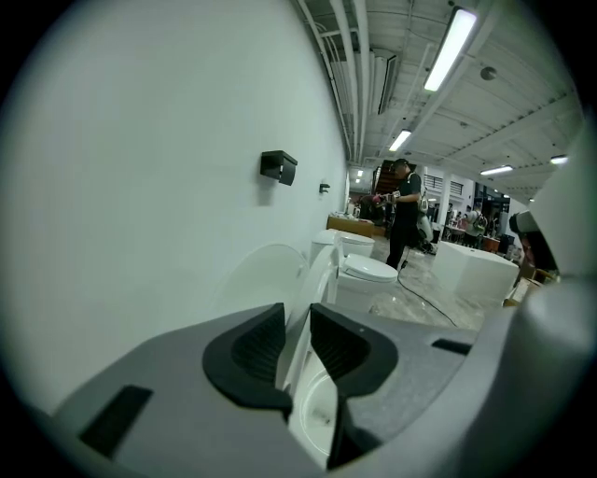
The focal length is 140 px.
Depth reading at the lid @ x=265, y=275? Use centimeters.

22.6 cm

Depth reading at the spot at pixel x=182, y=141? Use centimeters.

25.4 cm

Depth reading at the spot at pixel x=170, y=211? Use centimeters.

27.7 cm

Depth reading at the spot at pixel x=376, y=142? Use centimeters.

311.3 cm

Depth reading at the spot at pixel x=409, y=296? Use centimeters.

130.4 cm

